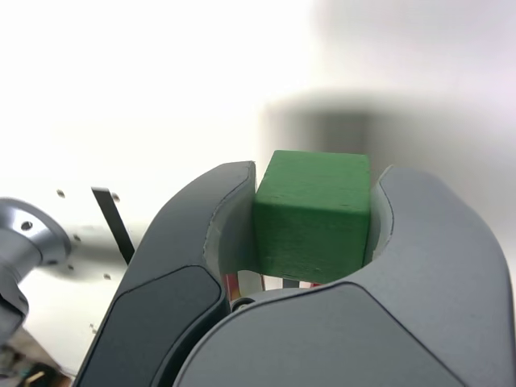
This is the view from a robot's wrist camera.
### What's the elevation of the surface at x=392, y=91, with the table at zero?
about 0.0 cm

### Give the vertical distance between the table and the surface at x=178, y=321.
about 18.4 cm

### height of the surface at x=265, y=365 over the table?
about 19.2 cm

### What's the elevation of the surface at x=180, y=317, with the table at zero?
about 18.3 cm

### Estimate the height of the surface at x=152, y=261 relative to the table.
about 17.0 cm

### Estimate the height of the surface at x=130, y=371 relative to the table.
about 19.5 cm

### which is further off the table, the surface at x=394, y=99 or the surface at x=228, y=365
the surface at x=228, y=365

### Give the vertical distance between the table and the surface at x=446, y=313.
about 17.9 cm

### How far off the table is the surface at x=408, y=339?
about 18.5 cm

